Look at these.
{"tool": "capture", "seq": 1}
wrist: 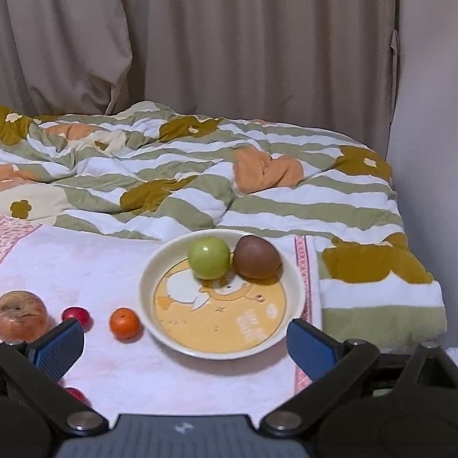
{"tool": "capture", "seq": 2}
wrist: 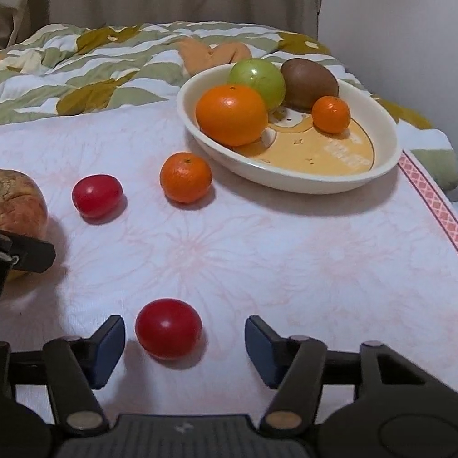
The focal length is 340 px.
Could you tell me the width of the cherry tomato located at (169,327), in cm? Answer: about 3.4 cm
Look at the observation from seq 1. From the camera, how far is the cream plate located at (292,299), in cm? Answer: about 38.4 cm
